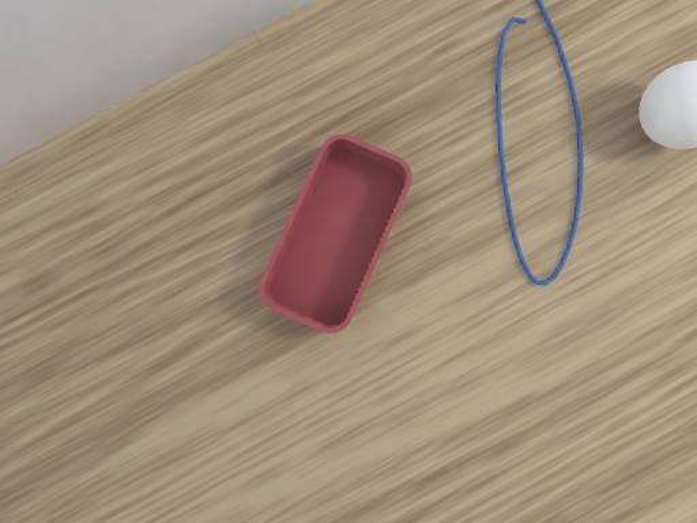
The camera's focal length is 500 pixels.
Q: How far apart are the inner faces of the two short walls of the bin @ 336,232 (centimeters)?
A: ~10.9 centimeters.
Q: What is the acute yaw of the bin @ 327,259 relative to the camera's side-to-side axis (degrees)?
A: ~66°.
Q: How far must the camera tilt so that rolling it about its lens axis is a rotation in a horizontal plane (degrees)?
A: ~3°.
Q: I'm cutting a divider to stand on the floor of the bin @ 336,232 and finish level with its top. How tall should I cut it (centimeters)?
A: ~1.9 centimeters.
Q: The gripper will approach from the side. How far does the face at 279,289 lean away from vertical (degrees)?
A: ~90°.
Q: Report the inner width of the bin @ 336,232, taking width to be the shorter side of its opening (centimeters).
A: ~5.3 centimeters.
